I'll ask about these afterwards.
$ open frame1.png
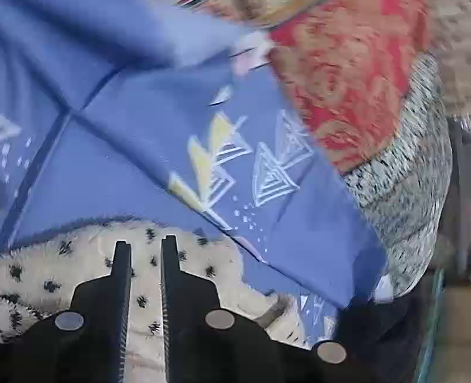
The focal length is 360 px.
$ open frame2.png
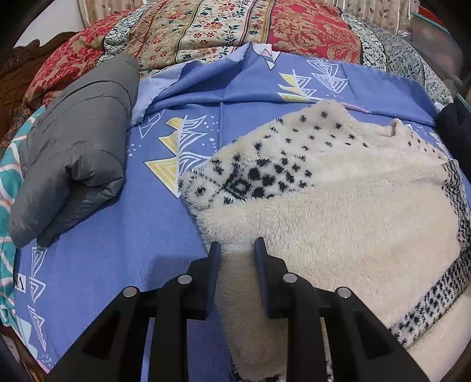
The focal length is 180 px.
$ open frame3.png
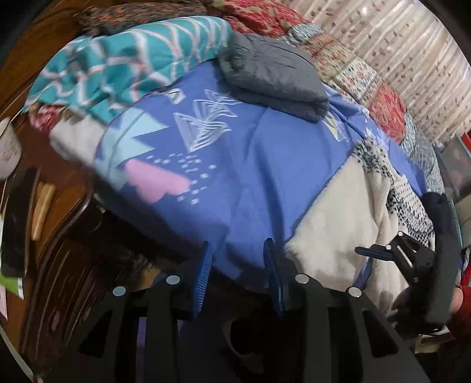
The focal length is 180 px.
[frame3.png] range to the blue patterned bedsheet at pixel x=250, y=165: 24.2 centimeters
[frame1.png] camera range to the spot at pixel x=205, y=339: 8.1 centimeters
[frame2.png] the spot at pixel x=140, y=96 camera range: 27.0 centimeters
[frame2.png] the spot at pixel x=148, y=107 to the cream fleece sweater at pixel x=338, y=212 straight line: 31.8 centimeters
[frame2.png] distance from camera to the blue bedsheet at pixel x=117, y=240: 16.3 centimeters
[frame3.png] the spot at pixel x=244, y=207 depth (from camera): 20.8 centimeters
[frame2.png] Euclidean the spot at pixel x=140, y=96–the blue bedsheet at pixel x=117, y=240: 27.1 centimeters
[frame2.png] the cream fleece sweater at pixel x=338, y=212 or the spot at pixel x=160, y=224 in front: The cream fleece sweater at pixel x=338, y=212
